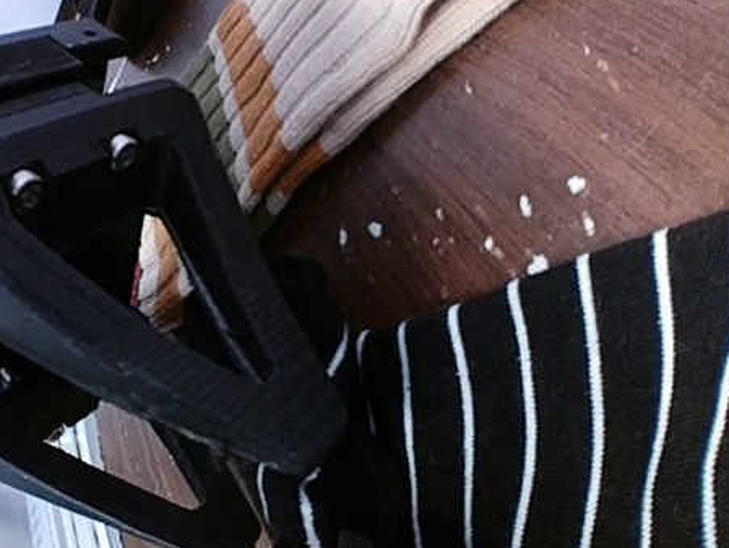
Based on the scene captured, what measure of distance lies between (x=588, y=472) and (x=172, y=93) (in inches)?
3.88

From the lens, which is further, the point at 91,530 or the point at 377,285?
the point at 91,530

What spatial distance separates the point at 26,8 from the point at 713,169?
713mm

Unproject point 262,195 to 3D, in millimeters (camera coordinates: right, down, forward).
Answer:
(-26, -20, 139)

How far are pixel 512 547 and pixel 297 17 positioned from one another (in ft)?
0.432

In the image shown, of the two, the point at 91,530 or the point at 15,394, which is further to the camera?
the point at 91,530

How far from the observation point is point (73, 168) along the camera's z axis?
0.080 m

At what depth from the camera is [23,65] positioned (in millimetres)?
87

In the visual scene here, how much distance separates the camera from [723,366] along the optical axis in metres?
0.060

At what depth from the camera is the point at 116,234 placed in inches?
5.00

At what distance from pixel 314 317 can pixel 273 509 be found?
3.7cm

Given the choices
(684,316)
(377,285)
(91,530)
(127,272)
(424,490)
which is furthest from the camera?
(91,530)

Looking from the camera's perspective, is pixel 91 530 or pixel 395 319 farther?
pixel 91 530

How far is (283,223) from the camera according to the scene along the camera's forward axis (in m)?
0.141

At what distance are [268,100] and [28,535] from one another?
12.71 inches

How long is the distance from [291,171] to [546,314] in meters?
0.074

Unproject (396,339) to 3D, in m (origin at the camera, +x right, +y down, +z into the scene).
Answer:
(0.006, 0.012, 0.103)

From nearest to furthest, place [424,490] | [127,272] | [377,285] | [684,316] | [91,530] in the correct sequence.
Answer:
1. [684,316]
2. [424,490]
3. [377,285]
4. [127,272]
5. [91,530]

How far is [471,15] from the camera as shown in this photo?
0.101 meters

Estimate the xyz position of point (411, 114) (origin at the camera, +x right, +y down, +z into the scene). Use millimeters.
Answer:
(10, -34, 114)

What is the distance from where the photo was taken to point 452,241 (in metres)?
0.102

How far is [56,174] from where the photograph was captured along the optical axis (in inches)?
3.06

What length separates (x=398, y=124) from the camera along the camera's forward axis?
117 millimetres
